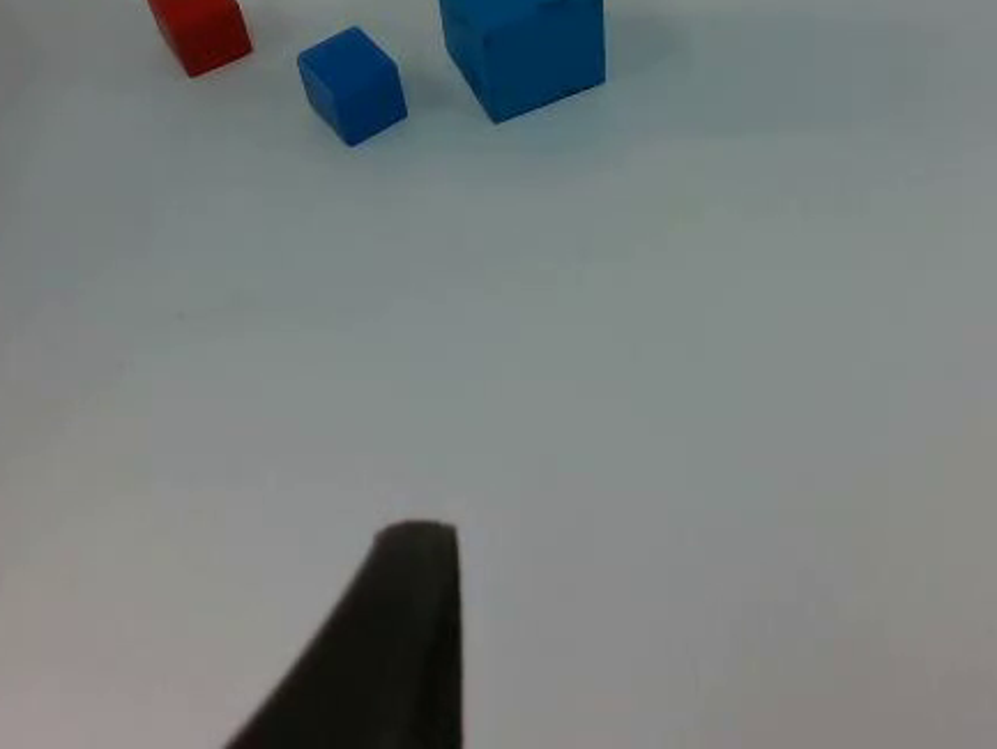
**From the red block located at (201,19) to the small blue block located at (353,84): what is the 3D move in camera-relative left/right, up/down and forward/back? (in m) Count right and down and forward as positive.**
0.064, 0.029, -0.032

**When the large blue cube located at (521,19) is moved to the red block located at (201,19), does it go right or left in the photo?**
left

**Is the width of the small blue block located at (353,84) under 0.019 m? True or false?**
False.

